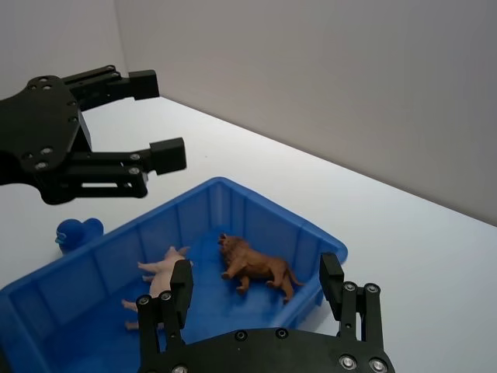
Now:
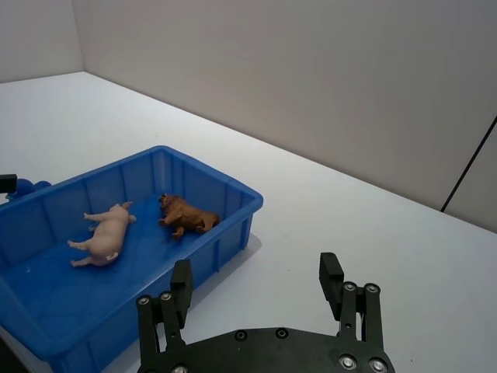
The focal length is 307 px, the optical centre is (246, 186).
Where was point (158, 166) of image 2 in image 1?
[215, 200]
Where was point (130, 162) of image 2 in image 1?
[187, 199]
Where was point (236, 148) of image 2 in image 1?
[295, 170]
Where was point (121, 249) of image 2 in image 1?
hidden
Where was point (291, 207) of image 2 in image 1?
[368, 246]
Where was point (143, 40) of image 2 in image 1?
[190, 52]
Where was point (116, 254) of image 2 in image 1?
hidden
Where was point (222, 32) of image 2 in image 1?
[278, 40]
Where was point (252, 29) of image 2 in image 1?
[315, 36]
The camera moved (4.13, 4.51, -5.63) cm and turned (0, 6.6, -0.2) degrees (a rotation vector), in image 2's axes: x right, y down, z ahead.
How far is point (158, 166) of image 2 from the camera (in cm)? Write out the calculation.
Match in image 1: (215, 200)
Lens distortion: small
Corrected for the turn = (215, 200) rotated by (0, -6.6, 0.2) degrees = (179, 200)
Parallax in y = 200 - 166 = 34 px
Pixels from centre = 200 - 186 = 14 px
Depth = (focal length * move down - pixels from centre * move ahead) / parallax = (307 * 4.51 - 14 * (-5.63)) / 34 = (1384.57 - (-78.82)) / 34 = 1463.39 / 34 = 43.0 cm
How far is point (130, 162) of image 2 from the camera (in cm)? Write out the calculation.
Match in image 1: (187, 199)
Lens distortion: small
Corrected for the turn = (187, 199) rotated by (0, -6.6, 0.2) degrees = (149, 199)
Parallax in y = 199 - 162 = 37 px
Pixels from centre = 199 - 186 = 13 px
Depth = (focal length * move down - pixels from centre * move ahead) / parallax = (307 * 4.51 - 13 * (-5.63)) / 37 = (1384.57 - (-73.19)) / 37 = 1457.76 / 37 = 39.4 cm
